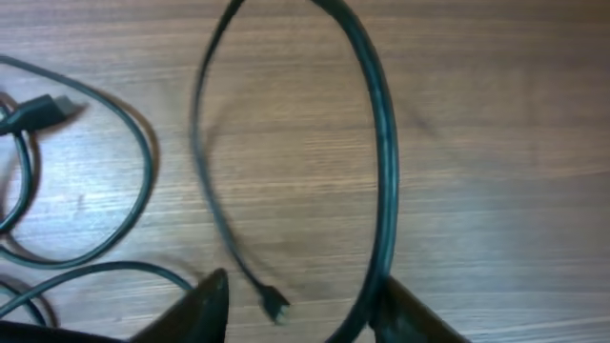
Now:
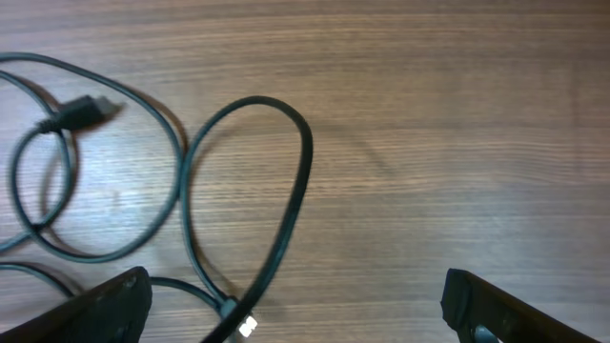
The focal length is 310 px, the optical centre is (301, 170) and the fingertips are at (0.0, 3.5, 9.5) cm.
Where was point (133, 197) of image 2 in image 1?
[99, 200]
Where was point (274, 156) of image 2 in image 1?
[243, 157]
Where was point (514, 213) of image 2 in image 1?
[475, 208]
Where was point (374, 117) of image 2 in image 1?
[340, 117]
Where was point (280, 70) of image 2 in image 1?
[248, 71]
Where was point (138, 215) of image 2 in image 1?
[104, 219]
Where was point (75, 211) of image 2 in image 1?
[36, 215]
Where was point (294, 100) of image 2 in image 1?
[262, 101]
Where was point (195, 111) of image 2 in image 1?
[163, 112]
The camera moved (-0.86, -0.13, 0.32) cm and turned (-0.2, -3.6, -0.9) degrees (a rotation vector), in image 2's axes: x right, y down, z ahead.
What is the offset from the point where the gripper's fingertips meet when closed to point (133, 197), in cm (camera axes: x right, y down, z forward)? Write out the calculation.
In image 1: (99, 200)
Lens distortion: small
Corrected for the turn = (99, 200) rotated by (0.2, 3.6, 0.9) degrees = (125, 195)
Disparity in x = 125 - 133 = -8 px, too small to triangulate
Depth by eye ≈ 24.1 cm
Right of the camera = (x - centre x) * depth / focal length = (133 - 301) * 24.1 / 310 = -13.1 cm
Down from the camera = (y - centre y) * depth / focal length = (197 - 170) * 24.1 / 310 = 2.1 cm
From the fingertips = (right, down, depth) - fingertips = (-13.1, 2.1, 24.1) - (0.0, 3.5, 9.5) = (-13.1, -1.4, 14.6) cm
Between the fingers? no
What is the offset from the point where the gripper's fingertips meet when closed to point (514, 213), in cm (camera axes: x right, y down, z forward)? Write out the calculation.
In image 1: (475, 208)
Lens distortion: small
Corrected for the turn = (475, 208) rotated by (0.2, 3.6, 0.9) degrees = (501, 211)
Disparity in x = 501 - 514 = -13 px
Pixels from centre = 501 - 301 = 200 px
Depth = (focal length * move right - pixels from centre * move ahead) / disparity = (310 * (-0.86) - 200 * 0.32) / (-13) = (-266.6 - 64) / (-13) = -330.6 / (-13) = 25.4 cm
Right of the camera ≈ 17.6 cm
Down from the camera ≈ 3.6 cm
From the fingertips = (right, down, depth) - fingertips = (17.6, 3.6, 25.4) - (0.0, 3.5, 9.5) = (17.6, 0.1, 15.9) cm
Between the fingers? no
